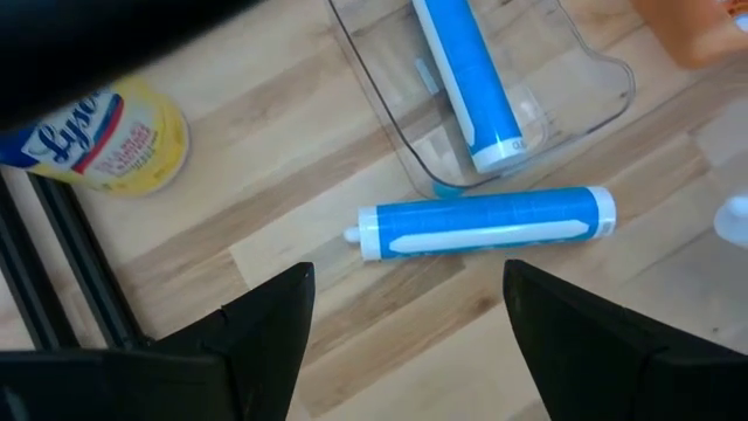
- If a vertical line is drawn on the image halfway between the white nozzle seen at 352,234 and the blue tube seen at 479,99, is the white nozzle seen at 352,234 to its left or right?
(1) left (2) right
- (1)
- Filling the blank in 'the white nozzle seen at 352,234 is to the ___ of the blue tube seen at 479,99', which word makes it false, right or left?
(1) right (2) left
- (1)
